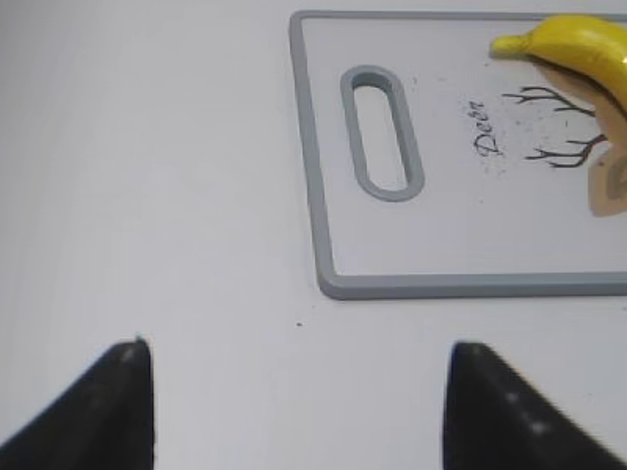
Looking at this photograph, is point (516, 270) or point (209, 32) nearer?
point (516, 270)

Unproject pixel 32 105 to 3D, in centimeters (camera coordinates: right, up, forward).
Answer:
(-16.8, 7.7, 45.2)

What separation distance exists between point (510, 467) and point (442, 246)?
32.8 centimetres

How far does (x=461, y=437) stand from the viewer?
0.112m

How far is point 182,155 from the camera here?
1.447 feet

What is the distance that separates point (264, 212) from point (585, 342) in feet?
0.585

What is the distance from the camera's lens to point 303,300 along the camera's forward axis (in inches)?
15.45

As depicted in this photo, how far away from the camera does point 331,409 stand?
0.360 m

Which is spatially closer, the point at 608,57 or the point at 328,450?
the point at 328,450

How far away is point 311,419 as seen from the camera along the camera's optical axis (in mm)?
356

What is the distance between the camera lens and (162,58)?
0.488 m

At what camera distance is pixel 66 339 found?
1.197ft

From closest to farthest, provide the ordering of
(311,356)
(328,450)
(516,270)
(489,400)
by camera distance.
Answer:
(489,400), (328,450), (311,356), (516,270)

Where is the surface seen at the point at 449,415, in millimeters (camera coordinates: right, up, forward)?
(20, -27, 119)

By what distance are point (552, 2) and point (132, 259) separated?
36.9 cm

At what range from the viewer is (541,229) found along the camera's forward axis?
433mm

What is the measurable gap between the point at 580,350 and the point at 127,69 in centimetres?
31.0

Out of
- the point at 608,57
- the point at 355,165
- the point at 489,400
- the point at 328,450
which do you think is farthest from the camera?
the point at 608,57

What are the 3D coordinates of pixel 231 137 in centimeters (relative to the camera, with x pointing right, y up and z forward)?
(-4.9, 5.8, 45.4)

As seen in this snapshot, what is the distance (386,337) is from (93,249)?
0.157 meters

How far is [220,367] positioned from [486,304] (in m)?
0.141

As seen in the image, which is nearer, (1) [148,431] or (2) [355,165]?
(1) [148,431]

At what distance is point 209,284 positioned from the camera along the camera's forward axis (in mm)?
392
